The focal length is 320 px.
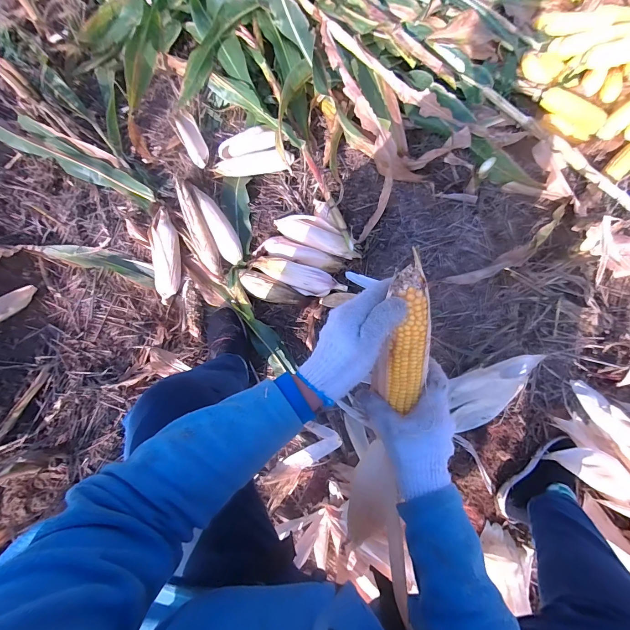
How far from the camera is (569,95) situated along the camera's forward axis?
3.270 feet

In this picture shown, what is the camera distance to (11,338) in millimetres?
869

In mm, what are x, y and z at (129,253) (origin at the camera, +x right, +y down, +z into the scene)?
(-533, -176, 920)

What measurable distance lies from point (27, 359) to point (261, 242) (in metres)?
0.693

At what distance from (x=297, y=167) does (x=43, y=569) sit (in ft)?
3.351

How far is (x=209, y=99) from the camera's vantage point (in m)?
1.023

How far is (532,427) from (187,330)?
35.38 inches

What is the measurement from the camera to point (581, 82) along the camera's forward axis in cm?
109.1

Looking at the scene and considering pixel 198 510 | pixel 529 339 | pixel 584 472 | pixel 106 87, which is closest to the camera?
pixel 198 510

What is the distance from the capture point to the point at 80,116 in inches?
38.66

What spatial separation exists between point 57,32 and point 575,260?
1799 millimetres

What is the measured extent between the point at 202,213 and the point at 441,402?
2.509 ft

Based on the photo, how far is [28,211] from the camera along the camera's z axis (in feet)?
3.112

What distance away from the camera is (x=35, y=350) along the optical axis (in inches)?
33.48

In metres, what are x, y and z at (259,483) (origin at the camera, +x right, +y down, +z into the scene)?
(-0.133, 0.405, 0.768)

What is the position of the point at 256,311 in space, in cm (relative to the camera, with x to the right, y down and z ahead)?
(-15.9, -1.1, 87.3)

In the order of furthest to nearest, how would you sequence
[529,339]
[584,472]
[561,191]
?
[561,191]
[529,339]
[584,472]

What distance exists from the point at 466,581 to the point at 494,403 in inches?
20.78

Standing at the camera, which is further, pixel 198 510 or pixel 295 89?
pixel 295 89

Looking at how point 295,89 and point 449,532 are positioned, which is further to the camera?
point 295,89

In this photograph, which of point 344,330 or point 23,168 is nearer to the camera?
point 344,330

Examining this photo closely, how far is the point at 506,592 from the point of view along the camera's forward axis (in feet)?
2.011

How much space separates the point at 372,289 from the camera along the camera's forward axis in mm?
346
